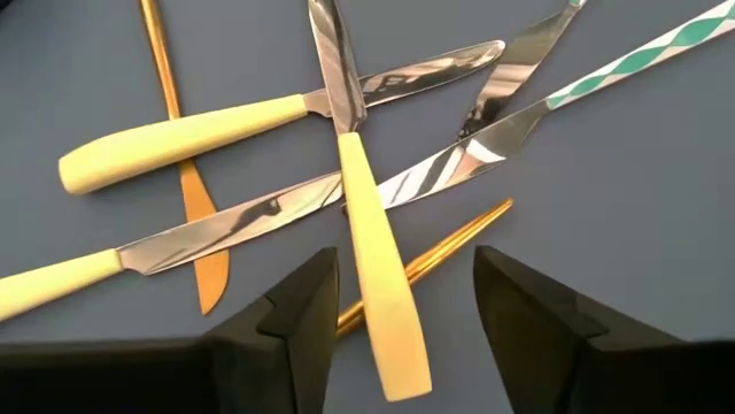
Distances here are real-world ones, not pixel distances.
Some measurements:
Measure how far the spot at pixel (369, 16) and the spot at pixel (67, 133) are from each other.
Answer:
It comes to 16.1cm.
What's the z-distance of the spot at pixel (67, 133) from the camera?
Answer:
That's 17.7cm.
Tell me how far into the scene the spot at pixel (47, 61) sits, measured from the camera.
Answer:
Around 18.8cm.
How much further away from here is the spot at pixel (105, 127) than the spot at pixel (318, 285)?
Answer:
9.7cm.
I wonder if the spot at pixel (240, 328) is further away from the camera than the spot at pixel (369, 16). (yes/no)
Answer:
No.
What's the depth of the spot at pixel (303, 135) in this frame?
Answer:
It's about 17.6cm away.
